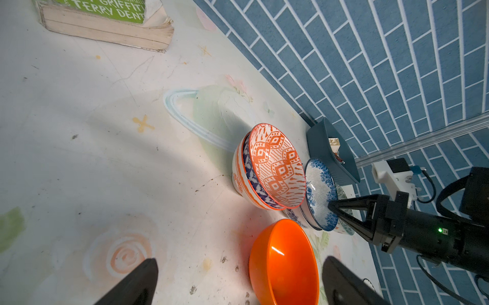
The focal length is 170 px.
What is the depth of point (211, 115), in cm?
28.8
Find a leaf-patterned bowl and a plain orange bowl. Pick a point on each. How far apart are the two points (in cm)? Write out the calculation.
Leaf-patterned bowl: pixel (321, 193), depth ≈ 32.9 cm
Plain orange bowl: pixel (284, 275), depth ≈ 25.4 cm
Offset in the image plane ≈ 13.7 cm
Depth offset = 32.9 − 25.4 = 7.5 cm
Total distance = √(offset in the image plane² + depth offset²) = √(13.7² + 7.5²) = 15.6 cm
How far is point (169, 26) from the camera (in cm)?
22.9
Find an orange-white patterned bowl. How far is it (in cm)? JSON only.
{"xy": [275, 161], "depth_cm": 28.8}
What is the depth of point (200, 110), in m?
0.273
